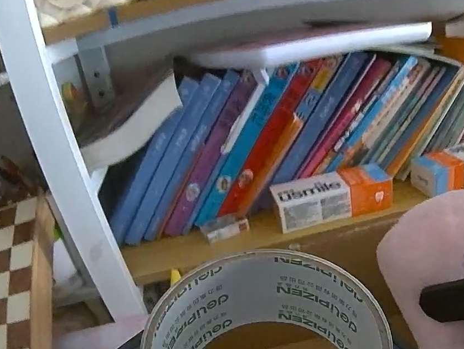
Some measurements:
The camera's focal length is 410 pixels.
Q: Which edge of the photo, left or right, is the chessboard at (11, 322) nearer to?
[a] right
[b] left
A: b
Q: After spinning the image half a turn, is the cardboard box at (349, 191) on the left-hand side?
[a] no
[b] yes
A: b
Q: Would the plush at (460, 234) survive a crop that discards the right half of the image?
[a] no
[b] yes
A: a
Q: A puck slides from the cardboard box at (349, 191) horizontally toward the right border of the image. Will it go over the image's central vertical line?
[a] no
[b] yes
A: a
